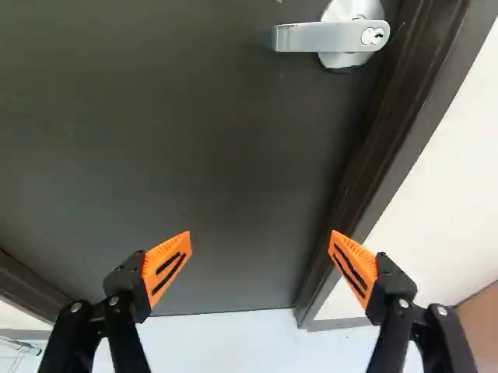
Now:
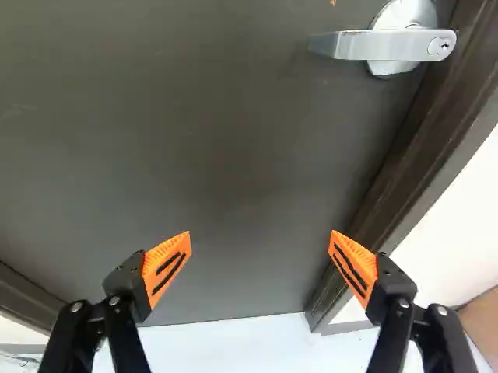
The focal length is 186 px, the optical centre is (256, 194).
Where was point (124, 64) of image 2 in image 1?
[94, 59]
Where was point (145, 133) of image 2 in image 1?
[118, 123]
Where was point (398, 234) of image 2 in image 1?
[365, 225]
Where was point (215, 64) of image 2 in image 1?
[176, 58]
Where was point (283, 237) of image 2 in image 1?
[261, 229]
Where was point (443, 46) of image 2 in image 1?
[377, 36]
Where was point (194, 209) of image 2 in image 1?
[171, 198]
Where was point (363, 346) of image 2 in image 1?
[352, 346]
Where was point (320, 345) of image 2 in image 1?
[307, 343]
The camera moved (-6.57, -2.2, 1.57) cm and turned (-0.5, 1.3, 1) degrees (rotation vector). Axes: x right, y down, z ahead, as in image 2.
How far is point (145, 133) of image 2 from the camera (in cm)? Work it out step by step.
Match in image 1: (118, 123)
Lens distortion: small
Corrected for the turn = (118, 123) rotated by (0.5, -1.3, -1) degrees = (110, 122)
Shift in x = 110 - 145 = -35 px
Pixels from centre = 110 - 256 = -146 px
Depth = (focal length · move right - pixels from centre · move ahead) / shift = (186 · (-6.57) - (-146) · 1.57) / (-35) = (-1222.02 - (-229.22)) / (-35) = -992.8 / (-35) = 28.4 cm
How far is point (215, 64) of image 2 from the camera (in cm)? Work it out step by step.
Match in image 1: (176, 58)
Lens distortion: small
Corrected for the turn = (176, 58) rotated by (0.5, -1.3, -1) degrees = (168, 56)
Shift in x = 168 - 215 = -47 px
Pixels from centre = 168 - 256 = -88 px
Depth = (focal length · move right - pixels from centre · move ahead) / shift = (186 · (-6.57) - (-88) · 1.57) / (-47) = (-1222.02 - (-138.16)) / (-47) = -1083.86 / (-47) = 23.1 cm
